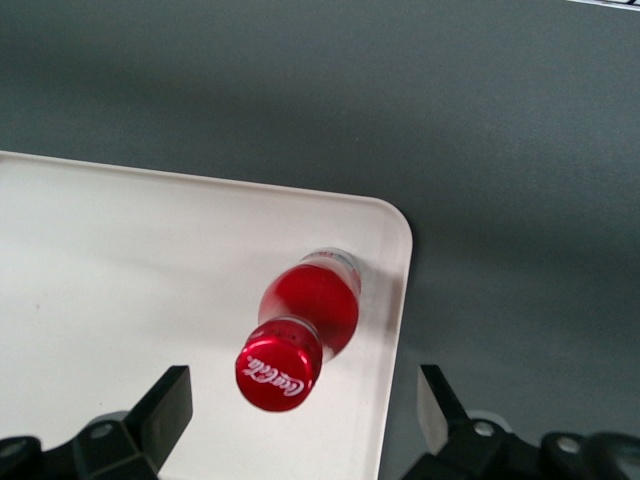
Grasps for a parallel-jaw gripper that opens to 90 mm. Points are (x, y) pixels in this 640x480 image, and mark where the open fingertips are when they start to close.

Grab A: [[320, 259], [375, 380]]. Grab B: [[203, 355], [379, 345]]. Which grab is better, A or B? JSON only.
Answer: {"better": "B", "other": "slips"}

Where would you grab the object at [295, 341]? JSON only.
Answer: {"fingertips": [[235, 318], [342, 373]]}

